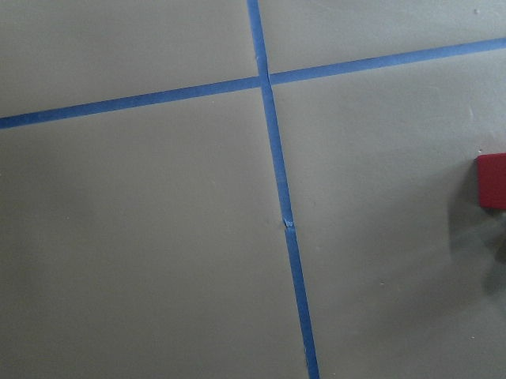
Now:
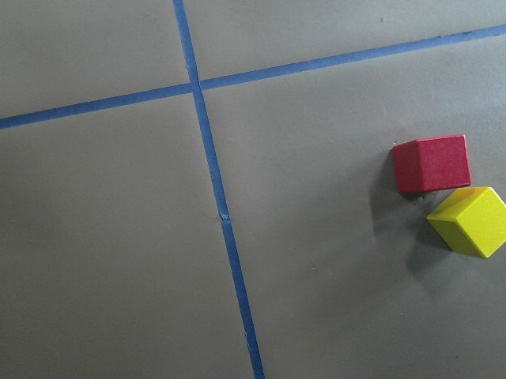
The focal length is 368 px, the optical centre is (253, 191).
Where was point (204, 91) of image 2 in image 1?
[274, 85]
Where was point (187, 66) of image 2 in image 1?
[257, 57]
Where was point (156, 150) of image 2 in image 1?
[219, 149]
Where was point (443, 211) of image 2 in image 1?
out of view
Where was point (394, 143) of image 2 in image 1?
[480, 151]
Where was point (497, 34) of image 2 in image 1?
out of view
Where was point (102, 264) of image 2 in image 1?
[158, 268]
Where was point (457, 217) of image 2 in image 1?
out of view
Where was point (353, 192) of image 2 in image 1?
[429, 204]
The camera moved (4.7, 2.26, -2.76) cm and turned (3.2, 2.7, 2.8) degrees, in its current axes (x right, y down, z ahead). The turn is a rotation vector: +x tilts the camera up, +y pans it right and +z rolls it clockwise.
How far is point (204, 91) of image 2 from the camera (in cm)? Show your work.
Match in image 1: (274, 85)
Lens distortion: small
Without the rotation = (274, 85) rotated by (-3.2, -2.7, -2.8) degrees = (252, 107)
Parallax in x = 252 − 204 = 48 px
Pixels from centre = 252 − 253 = -1 px
Depth = (focal length × move right − pixels from centre × move ahead) ÷ parallax = (368 × 4.7 − (-1) × (-2.76)) ÷ 48 = (1729.6 − 2.76) ÷ 48 = 1726.84 ÷ 48 = 36.0 cm
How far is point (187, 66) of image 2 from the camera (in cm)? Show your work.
Match in image 1: (257, 57)
Lens distortion: small
Without the rotation = (257, 57) rotated by (-3.2, -2.7, -2.8) degrees = (234, 80)
Parallax in x = 234 − 187 = 47 px
Pixels from centre = 234 − 253 = -19 px
Depth = (focal length × move right − pixels from centre × move ahead) ÷ parallax = (368 × 4.7 − (-19) × (-2.76)) ÷ 47 = (1729.6 − 52.44) ÷ 47 = 1677.16 ÷ 47 = 35.7 cm
